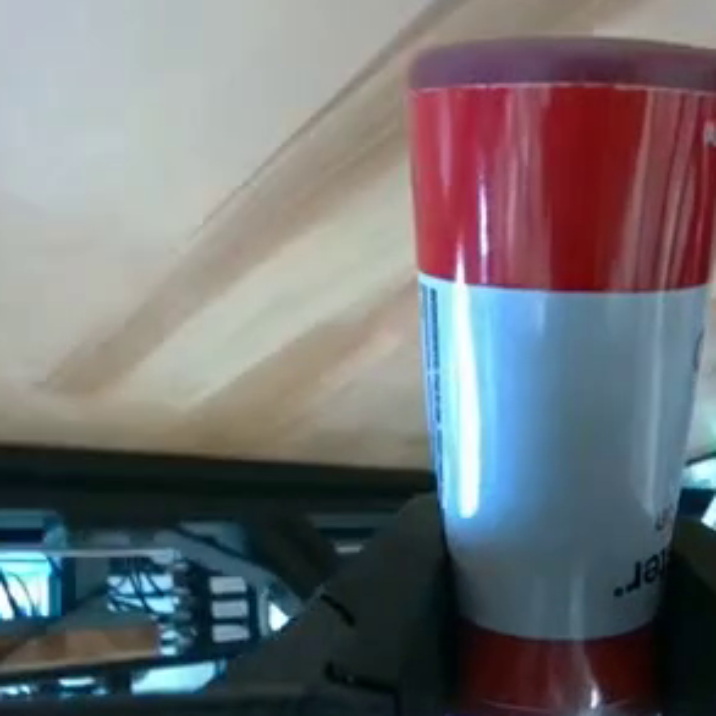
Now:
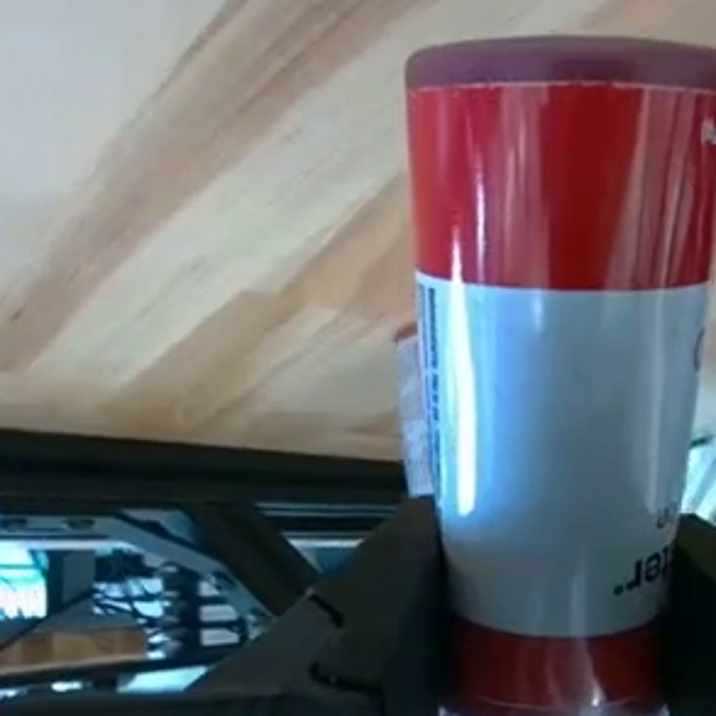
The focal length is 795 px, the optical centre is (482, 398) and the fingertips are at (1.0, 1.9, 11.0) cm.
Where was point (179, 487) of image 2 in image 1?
[236, 501]
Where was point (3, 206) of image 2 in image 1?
[110, 247]
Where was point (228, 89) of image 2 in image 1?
[341, 149]
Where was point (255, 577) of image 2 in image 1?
[307, 588]
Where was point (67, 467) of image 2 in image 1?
[133, 485]
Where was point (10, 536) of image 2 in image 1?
[71, 549]
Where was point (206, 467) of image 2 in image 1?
[262, 482]
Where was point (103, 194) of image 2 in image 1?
[211, 241]
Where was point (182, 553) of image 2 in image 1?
[234, 564]
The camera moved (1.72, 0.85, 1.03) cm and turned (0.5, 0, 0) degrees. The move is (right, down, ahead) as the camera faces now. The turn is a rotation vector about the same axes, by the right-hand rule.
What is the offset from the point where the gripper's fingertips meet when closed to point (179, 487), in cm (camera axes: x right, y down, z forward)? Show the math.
Same point in image 1: (236, 501)
Lens distortion: small
With the camera's turn undone = (236, 501) rotated by (-0.5, 0, 0) degrees = (236, 508)
Shift in x = 236 − 179 = 57 px
Pixels from centre = 236 − 482 = -246 px
Depth = (focal length × move right − pixels from centre × move ahead) ÷ shift = (795 × 1.72 − (-246) × 1.03) ÷ 57 = (1367.4 − (-253.38)) ÷ 57 = 1620.78 ÷ 57 = 28.4 cm
Right of the camera = (x − centre x) × depth ÷ focal length = (179 − 482) × 28.4 ÷ 795 = -10.8 cm
Down from the camera = (y − centre y) × depth ÷ focal length = (487 − 398) × 28.4 ÷ 795 = 3.2 cm
From the fingertips = (right, down, depth) − fingertips = (-10.8, 3.2, 28.4) − (1.0, 1.9, 11.0) = (-11.8, 1.3, 17.4) cm
Is that point where the fingertips would close? no
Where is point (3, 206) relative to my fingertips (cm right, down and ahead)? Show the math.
Same point in image 1: (110, 247)
Lens distortion: small
With the camera's turn undone = (110, 247) rotated by (-0.5, 0, 0) degrees = (111, 254)
Shift in x = 111 − 3 = 108 px
Pixels from centre = 111 − 482 = -371 px
Depth = (focal length × move right − pixels from centre × move ahead) ÷ shift = (795 × 1.72 − (-371) × 1.03) ÷ 108 = (1367.4 − (-382.13)) ÷ 108 = 1749.53 ÷ 108 = 16.2 cm
Right of the camera ≈ -9.9 cm
Down from the camera ≈ -4.0 cm
From the fingertips = (right, down, depth) − fingertips = (-9.9, -4.0, 16.2) − (1.0, 1.9, 11.0) = (-10.9, -5.9, 5.2) cm
Is that point where the fingertips would close? no
